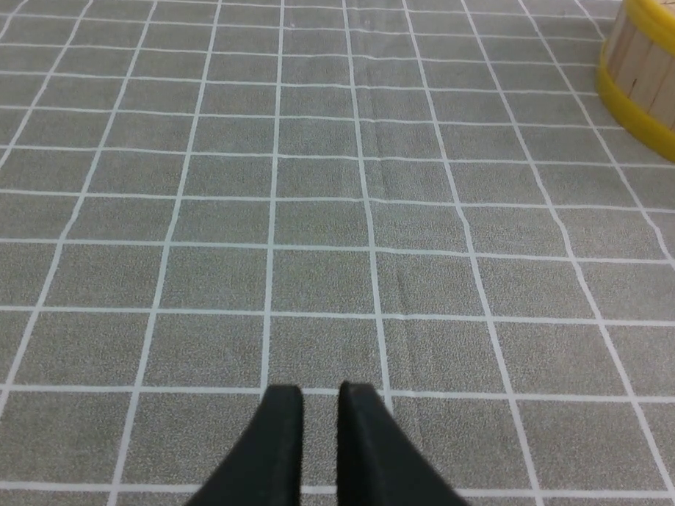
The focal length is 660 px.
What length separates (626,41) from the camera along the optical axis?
421 millimetres

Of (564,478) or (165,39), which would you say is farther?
(165,39)

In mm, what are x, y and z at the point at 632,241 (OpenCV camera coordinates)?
(147, -6, 344)

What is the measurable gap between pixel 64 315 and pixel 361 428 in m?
0.214

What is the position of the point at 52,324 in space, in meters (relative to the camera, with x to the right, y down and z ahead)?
(-0.119, 0.030, 0.270)

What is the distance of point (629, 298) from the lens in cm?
31.3

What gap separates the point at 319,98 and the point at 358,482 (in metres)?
0.355

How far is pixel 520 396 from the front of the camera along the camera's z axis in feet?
0.880

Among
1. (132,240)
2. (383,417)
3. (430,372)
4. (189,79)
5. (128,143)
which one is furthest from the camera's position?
(189,79)

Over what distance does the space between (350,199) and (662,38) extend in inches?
7.86

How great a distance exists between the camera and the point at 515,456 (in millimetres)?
249

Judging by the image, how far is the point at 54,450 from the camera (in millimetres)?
231

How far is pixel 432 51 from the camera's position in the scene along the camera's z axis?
479mm

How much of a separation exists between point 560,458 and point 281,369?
4.28 inches

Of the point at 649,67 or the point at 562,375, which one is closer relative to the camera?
the point at 562,375

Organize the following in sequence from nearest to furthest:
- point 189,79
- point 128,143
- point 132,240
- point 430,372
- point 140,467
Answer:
point 140,467, point 430,372, point 132,240, point 128,143, point 189,79

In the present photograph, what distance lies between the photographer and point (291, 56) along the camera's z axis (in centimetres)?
45.6

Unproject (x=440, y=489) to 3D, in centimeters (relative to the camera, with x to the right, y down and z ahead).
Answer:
(1.3, 2.9, 8.2)

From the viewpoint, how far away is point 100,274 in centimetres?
29.3

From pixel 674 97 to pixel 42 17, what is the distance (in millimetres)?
414

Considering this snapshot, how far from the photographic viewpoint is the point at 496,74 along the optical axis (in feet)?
1.515

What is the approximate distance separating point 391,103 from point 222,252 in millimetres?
170
